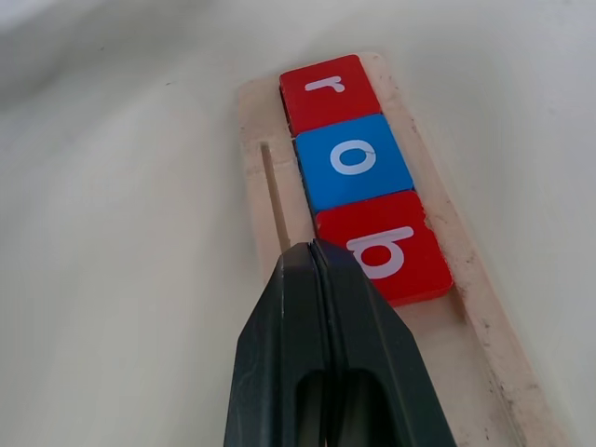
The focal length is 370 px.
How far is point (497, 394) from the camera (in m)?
0.087
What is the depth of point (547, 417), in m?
0.083
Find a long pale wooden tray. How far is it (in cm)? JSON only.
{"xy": [491, 398], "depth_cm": 8.7}
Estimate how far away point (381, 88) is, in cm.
13.9
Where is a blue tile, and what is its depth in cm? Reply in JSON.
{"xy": [352, 162], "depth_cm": 11.5}
